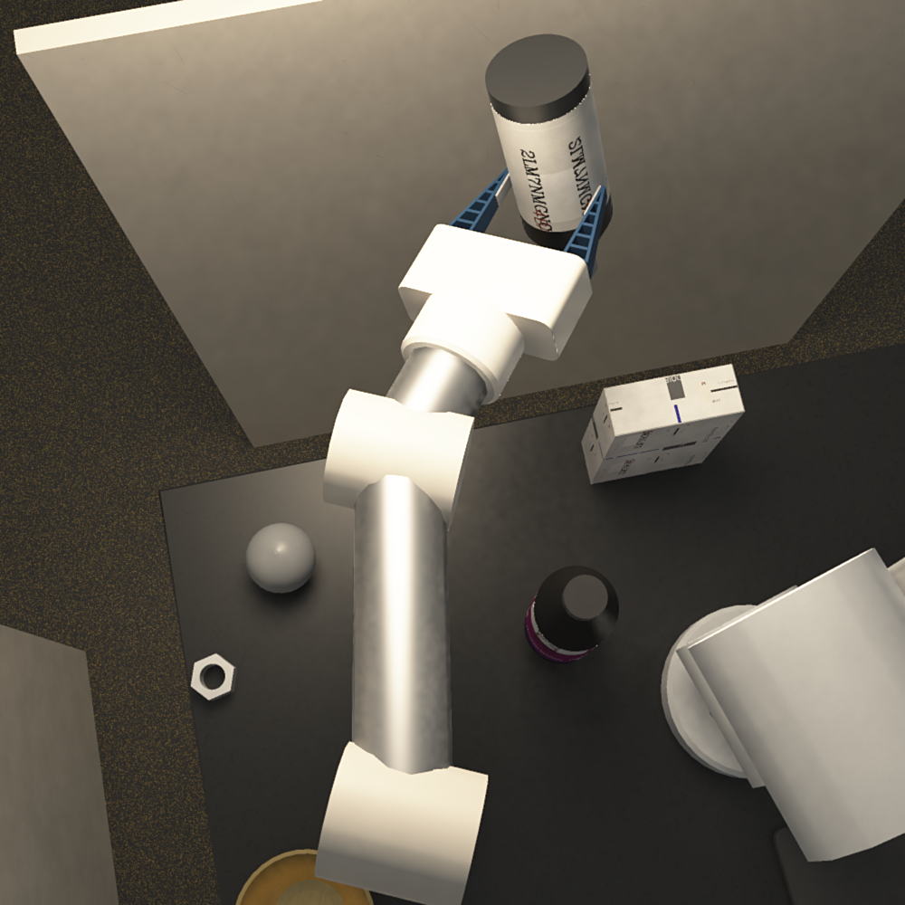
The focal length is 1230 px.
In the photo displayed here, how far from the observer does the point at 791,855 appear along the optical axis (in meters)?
0.965

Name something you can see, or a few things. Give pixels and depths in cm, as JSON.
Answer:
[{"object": "nut", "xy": [200, 673], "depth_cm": 99.4}, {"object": "box", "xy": [661, 423], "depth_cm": 89.8}]

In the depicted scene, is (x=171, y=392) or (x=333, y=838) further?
(x=171, y=392)

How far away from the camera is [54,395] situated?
6.616 feet

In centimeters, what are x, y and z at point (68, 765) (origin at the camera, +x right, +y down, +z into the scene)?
(-53.4, 43.4, 171.3)

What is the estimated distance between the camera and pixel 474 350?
0.786 m

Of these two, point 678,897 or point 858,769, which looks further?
point 678,897

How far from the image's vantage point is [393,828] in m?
0.657

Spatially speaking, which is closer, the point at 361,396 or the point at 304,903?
the point at 361,396

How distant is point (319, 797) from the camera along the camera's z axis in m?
0.985

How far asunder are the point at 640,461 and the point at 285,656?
331mm

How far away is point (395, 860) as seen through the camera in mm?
657

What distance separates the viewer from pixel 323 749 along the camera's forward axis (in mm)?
994

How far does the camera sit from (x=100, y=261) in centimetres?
207.5

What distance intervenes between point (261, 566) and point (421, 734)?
327 mm

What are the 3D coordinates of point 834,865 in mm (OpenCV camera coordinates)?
(298, 323, 963)

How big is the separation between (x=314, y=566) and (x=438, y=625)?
0.299 m

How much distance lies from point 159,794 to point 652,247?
1089 millimetres
